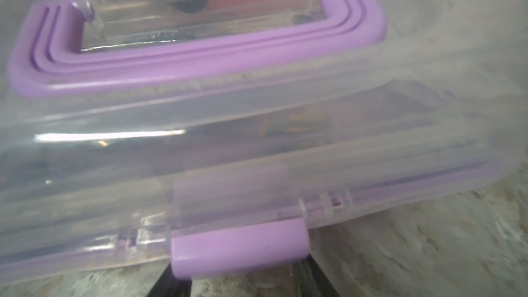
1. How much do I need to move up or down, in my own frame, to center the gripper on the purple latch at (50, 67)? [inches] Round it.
The purple latch at (50, 67) is 3 inches up.
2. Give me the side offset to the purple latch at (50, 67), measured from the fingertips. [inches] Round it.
Roughly 3 inches to the left for the purple latch at (50, 67).
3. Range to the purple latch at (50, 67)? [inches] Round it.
Roughly 3 inches from the viewpoint.
